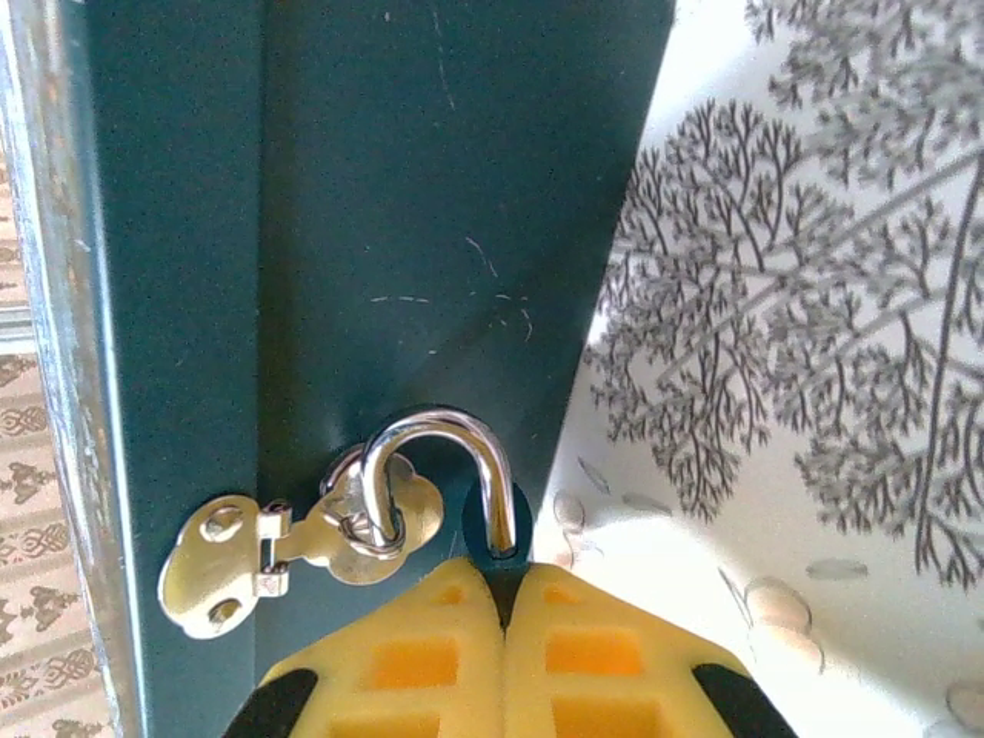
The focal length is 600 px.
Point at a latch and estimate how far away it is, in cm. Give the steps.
Location: (377, 511)
Endpoints: (164, 565), (509, 470)
Apparent size = √((509 - 164)² + (565 - 470)²) = 358 px
Physical size ≈ 4.6 cm
Depth = focal length × physical size / apparent size = 600 × 4.6 / 358 = 7.7 cm
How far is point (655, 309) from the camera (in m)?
0.096
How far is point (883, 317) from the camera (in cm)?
7.2
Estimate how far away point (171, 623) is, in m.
0.080
